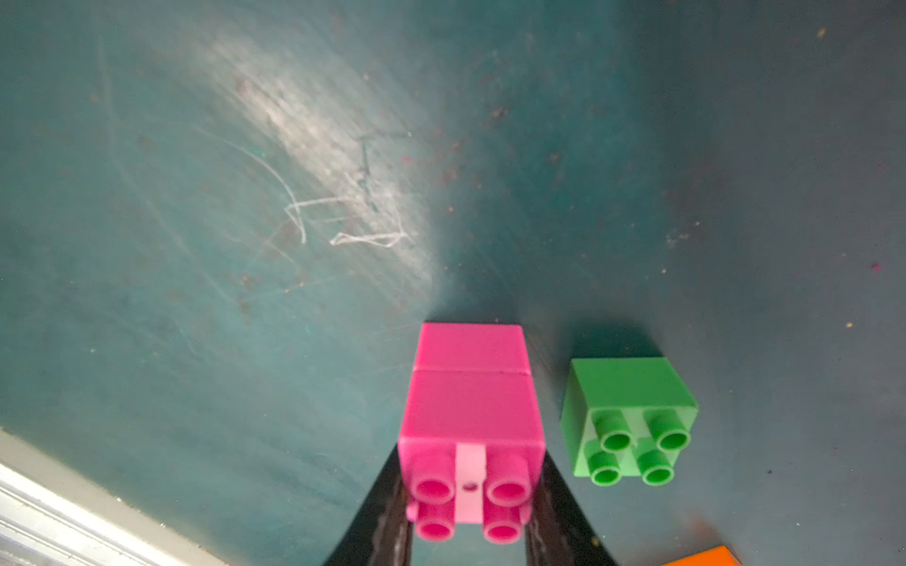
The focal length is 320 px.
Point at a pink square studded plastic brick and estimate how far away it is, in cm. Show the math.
Location: (470, 435)
Edge pixels: (401, 431), (543, 435)
Apparent span = √((543 - 401)² + (435 - 431)²) = 142 px
True span ≈ 3.2 cm
Distance = focal length · true span / apparent span = 320 · 3.2 / 142 = 7.2 cm
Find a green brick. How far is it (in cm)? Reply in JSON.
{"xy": [630, 407], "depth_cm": 9.3}
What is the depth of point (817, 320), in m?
0.102
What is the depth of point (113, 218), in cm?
8.6
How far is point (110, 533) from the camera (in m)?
0.162
